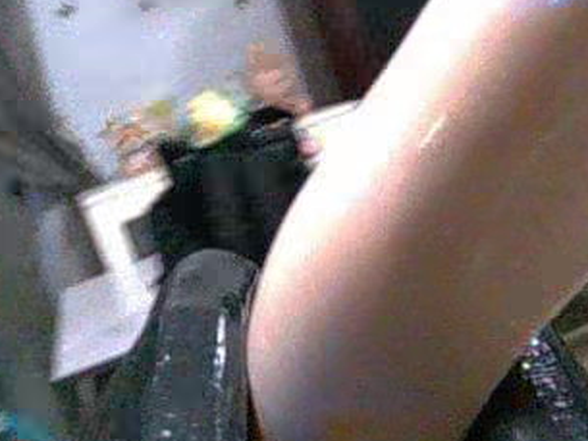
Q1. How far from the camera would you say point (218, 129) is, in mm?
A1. 926mm

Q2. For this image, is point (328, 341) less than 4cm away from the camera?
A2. No

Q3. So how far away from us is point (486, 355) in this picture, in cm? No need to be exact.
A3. 6cm

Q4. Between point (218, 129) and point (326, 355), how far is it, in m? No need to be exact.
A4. 0.88m

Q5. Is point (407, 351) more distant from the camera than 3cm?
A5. Yes

